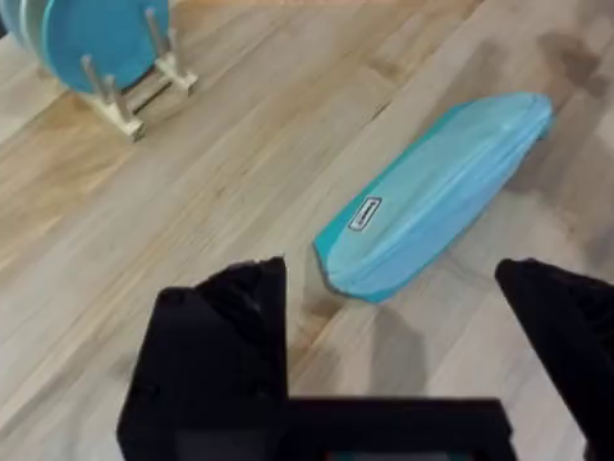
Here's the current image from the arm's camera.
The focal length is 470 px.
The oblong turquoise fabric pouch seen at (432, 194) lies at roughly 34.4 cm from the camera.
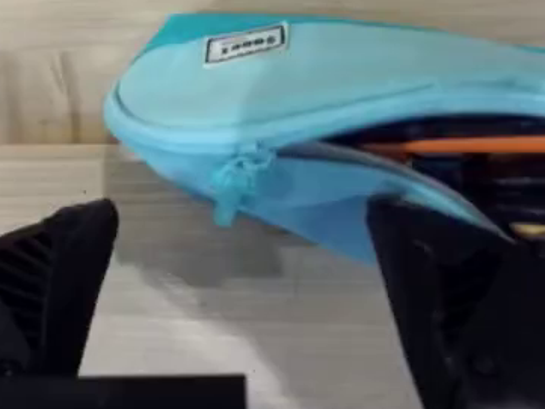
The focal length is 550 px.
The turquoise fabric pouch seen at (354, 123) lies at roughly 19.0 cm from the camera.
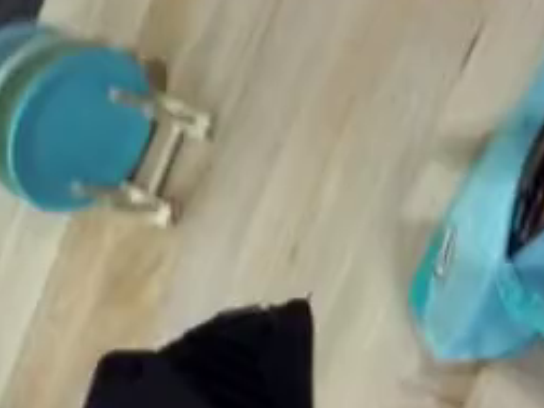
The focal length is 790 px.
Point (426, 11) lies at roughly 50.9 cm from the camera.
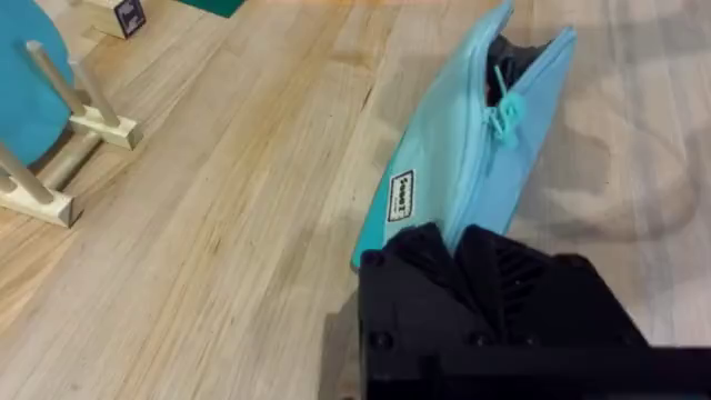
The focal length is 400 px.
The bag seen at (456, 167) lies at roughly 21.0 cm from the camera.
